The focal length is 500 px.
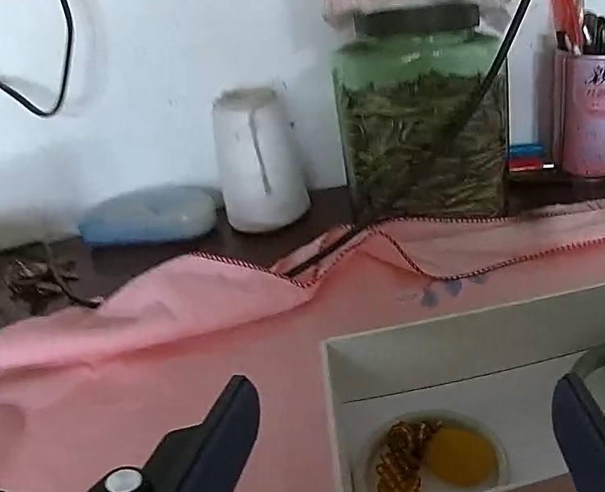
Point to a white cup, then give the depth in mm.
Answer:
[257,157], 393 mm

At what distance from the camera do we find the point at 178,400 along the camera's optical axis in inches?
10.66

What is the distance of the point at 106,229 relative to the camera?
1.520 ft

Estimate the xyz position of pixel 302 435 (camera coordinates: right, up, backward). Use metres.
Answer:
(-0.002, -0.094, -0.234)

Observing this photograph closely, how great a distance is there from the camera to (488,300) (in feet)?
0.952

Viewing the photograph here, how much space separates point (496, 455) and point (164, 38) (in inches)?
16.35

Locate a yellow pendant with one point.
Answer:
[462, 455]

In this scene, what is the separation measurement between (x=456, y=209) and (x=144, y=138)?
12.08 inches

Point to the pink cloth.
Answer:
(84,375)

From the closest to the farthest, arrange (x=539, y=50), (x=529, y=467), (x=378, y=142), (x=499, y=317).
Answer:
(x=529, y=467), (x=499, y=317), (x=378, y=142), (x=539, y=50)

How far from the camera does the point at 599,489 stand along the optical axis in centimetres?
7.1

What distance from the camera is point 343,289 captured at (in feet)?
1.060

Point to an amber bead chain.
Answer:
[402,462]

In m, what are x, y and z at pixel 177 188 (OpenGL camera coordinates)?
(-0.125, 0.056, -0.478)

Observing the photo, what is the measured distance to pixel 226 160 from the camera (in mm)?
404

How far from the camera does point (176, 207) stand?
1.491 feet

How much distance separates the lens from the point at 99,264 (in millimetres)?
452

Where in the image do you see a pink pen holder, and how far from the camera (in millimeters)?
[595, 109], 360 millimeters

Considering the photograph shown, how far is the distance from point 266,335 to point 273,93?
8.03 inches

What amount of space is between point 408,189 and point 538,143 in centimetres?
21.3

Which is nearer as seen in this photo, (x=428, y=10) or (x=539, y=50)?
(x=428, y=10)

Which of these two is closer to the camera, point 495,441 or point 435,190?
point 495,441
